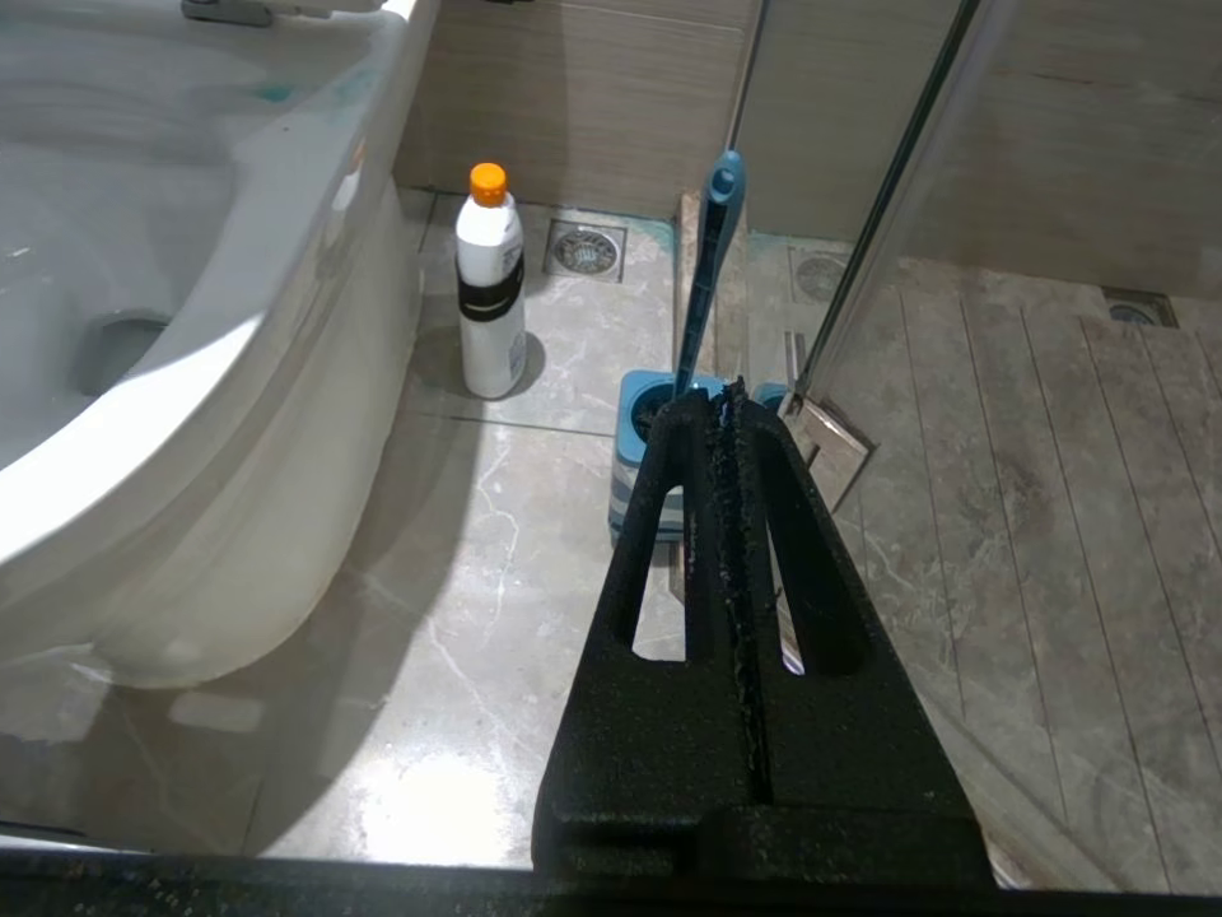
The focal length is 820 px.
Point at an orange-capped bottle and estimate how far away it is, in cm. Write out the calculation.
Location: (491, 283)
Opposite edges: (457, 281), (524, 280)
Apparent span = √((524 - 457)² + (281 - 280)²) = 67 px
Actual span ≈ 6.0 cm
Distance = focal length · actual span / apparent span = 820 · 6.0 / 67 = 73.4 cm
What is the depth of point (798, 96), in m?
0.83
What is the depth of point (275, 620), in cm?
64.1
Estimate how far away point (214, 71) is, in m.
0.50
